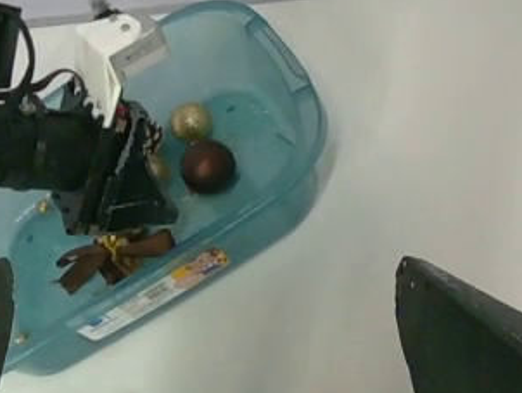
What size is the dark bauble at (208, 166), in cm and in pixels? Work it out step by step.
Physical size ≈ 4.7 cm
Opposite edges: (180, 166), (235, 166)
Apparent size = 235 - 180 = 55 px
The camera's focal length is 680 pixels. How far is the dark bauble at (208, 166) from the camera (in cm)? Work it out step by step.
Distance = focal length · physical size / apparent size = 680 · 4.7 / 55 = 58.1 cm
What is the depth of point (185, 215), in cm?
59.0
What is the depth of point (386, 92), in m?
0.562
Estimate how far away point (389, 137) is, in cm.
53.6
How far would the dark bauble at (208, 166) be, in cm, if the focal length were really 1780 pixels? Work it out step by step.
Distance = focal length · physical size / apparent size = 1780 · 4.7 / 55 = 152.1 cm
